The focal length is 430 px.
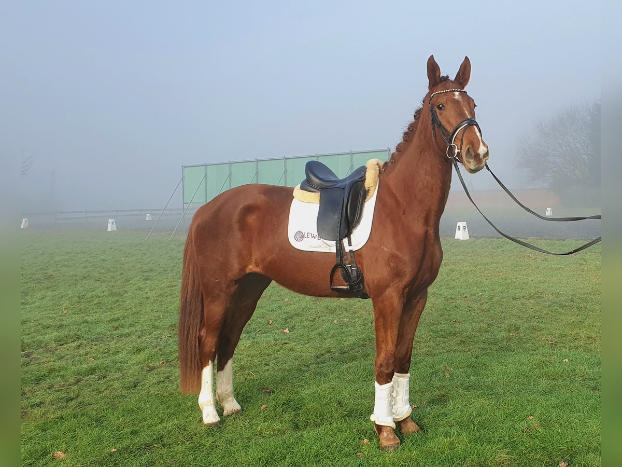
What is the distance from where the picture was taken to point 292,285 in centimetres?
378

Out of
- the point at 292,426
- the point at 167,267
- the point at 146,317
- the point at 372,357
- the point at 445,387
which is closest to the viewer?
the point at 292,426

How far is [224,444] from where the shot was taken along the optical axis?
3.42 m

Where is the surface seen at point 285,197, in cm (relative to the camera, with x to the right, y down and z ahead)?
(-23, -33, 392)

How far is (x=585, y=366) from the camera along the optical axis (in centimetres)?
474

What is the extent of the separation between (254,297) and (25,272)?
1011 cm

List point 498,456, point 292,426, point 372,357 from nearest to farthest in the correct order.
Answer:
1. point 498,456
2. point 292,426
3. point 372,357

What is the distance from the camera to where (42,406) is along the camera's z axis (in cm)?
413

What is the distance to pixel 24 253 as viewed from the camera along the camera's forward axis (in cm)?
1573

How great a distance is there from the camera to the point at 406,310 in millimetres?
3498

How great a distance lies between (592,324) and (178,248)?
46.3ft

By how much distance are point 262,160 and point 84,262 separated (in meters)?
8.06

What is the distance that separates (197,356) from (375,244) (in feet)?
6.49

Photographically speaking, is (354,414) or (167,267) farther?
(167,267)

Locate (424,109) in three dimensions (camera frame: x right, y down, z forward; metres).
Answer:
(0.87, -0.94, 3.29)

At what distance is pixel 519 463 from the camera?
119 inches

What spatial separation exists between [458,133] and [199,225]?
240cm

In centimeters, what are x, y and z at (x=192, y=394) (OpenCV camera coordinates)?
(-116, 157, 422)

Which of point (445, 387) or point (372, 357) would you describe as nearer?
point (445, 387)

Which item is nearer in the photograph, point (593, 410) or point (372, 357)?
point (593, 410)

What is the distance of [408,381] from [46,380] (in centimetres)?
396

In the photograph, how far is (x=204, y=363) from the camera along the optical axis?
3924mm

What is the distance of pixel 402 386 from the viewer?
11.6 feet
